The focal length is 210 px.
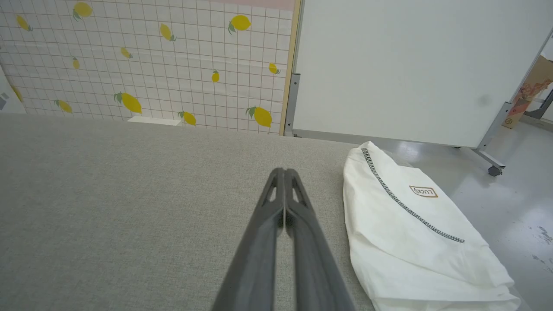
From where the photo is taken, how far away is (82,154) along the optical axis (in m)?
0.328

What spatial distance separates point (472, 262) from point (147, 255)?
333 mm

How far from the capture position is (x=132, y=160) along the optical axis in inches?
12.90

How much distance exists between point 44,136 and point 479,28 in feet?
4.890

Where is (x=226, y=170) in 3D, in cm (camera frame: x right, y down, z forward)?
(-7.8, 2.5, 33.3)

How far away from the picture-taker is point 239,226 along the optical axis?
24.8 cm

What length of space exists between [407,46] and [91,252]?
3.946ft

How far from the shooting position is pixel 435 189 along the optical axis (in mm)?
334

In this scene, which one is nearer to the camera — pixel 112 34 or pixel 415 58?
pixel 112 34

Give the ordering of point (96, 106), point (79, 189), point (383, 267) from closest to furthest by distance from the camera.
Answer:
point (383, 267), point (79, 189), point (96, 106)

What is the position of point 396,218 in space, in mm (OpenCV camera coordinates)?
(151, 80, 267)

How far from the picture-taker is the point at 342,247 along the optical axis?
24.6 cm

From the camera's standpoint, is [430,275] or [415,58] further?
[415,58]

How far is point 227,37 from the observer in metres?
0.797

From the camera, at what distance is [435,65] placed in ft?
3.174

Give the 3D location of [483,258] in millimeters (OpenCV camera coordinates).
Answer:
(218, 109, 215)

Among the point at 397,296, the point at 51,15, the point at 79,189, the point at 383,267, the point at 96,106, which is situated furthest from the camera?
the point at 96,106

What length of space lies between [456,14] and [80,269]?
1.349 metres

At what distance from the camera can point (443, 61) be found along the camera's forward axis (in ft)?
3.145

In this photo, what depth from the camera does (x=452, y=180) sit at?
1.043 metres

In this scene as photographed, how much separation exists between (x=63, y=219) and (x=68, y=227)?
0.053 feet

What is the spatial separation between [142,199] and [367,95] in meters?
1.060
